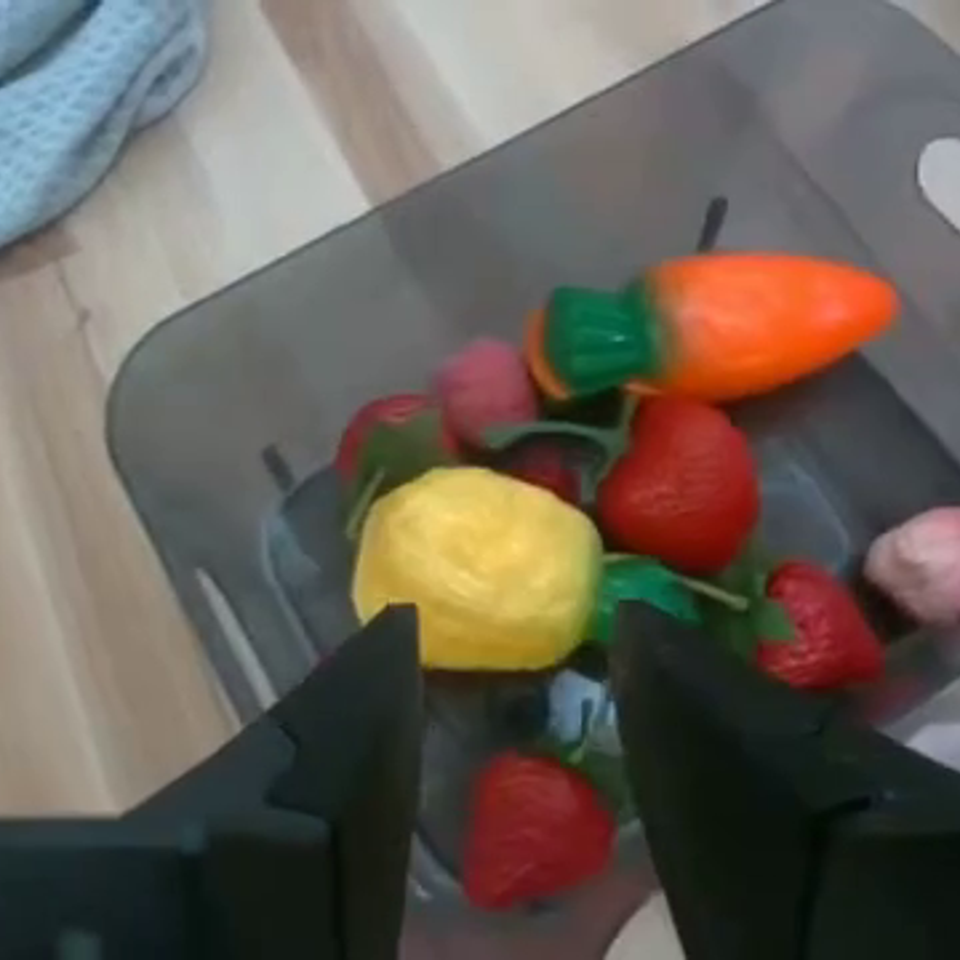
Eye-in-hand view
When the gripper slides sideways to push the pink berry, which side of the gripper leads, right or left, from the camera's view? -> right
Of the two ends of the x-interval covering the yellow lemon and the orange carrot, which, left or right, is set by the yellow lemon? -> left
If this photo were flipped horizontally, would the pink berry appear on the left or right side of the gripper? -> left
Sweeping a sheet leftward across the whole view, which ends up covered last: the orange carrot or the yellow lemon? -> the yellow lemon
